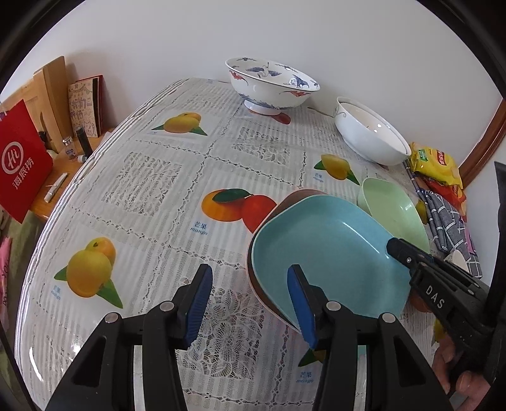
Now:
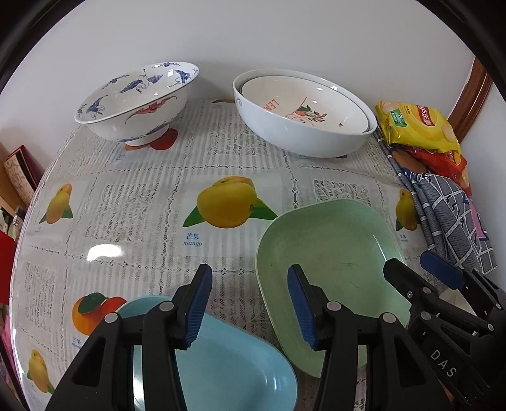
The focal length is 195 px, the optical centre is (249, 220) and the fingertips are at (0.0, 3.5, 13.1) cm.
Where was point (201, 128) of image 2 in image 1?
[306, 121]
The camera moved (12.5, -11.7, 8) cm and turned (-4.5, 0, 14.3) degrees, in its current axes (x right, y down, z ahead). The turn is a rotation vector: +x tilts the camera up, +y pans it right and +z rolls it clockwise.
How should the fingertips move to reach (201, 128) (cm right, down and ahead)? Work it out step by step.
In image 1: (306, 121)
Lens distortion: too large to triangulate
Estimated depth ≈ 24.9 cm
Right of the camera ≈ -6.8 cm
Down from the camera ≈ -13.0 cm
Offset = (right, down, depth) − fingertips = (-6.8, -13.0, 24.9) − (0.0, 3.5, 13.1) = (-6.8, -16.5, 11.8) cm
Would closing now pinch that exact spot? no
